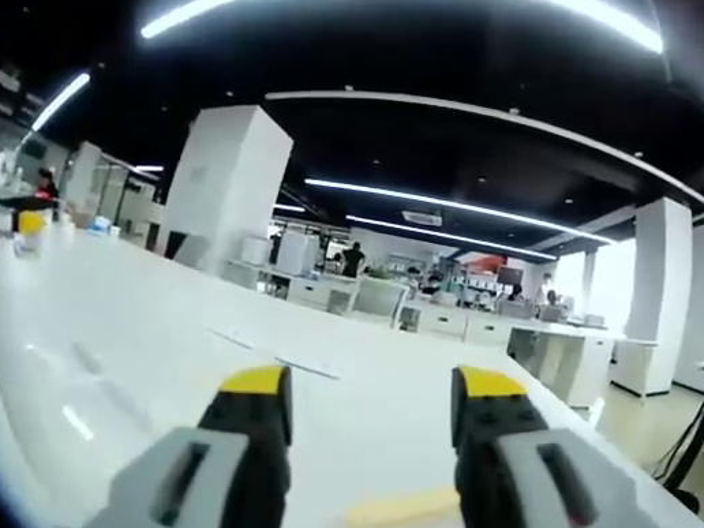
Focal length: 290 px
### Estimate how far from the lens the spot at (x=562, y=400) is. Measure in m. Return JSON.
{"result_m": 1.99}

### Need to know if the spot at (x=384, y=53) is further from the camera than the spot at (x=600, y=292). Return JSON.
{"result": false}

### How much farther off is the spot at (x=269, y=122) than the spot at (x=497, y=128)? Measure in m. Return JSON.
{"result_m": 0.75}

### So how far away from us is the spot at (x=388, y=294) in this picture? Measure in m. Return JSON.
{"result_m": 2.26}

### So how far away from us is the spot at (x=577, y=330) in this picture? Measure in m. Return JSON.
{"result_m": 2.22}

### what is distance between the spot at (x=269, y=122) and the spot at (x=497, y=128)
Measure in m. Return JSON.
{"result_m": 2.81}

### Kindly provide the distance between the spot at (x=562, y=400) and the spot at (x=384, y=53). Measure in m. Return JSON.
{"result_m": 3.67}

